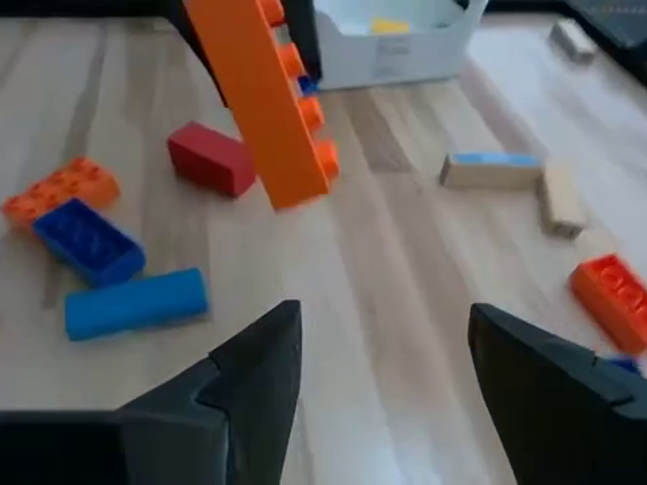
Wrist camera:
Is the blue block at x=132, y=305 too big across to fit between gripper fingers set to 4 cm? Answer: no
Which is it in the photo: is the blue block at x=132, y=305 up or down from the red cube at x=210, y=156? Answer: down
